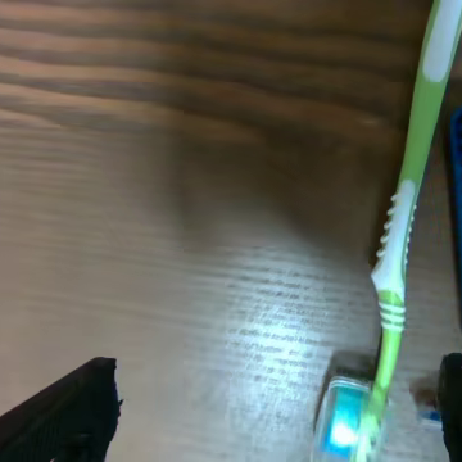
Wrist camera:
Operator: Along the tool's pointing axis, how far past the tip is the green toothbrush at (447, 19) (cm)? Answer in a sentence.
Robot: The fingertips would draw even with the green toothbrush at (447, 19) after a forward move of 7.2 cm.
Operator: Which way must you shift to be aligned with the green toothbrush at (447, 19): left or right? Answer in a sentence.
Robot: To grasp the green toothbrush at (447, 19), the jaws have to slide right.
